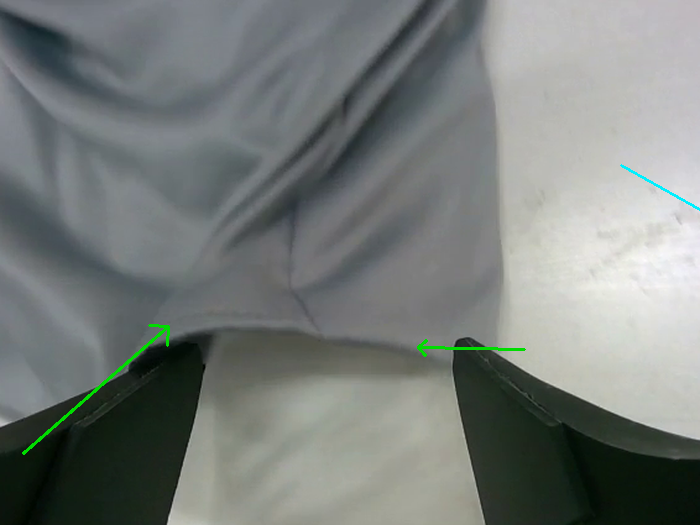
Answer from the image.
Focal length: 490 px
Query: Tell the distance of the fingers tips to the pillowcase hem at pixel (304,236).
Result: ~11 centimetres.
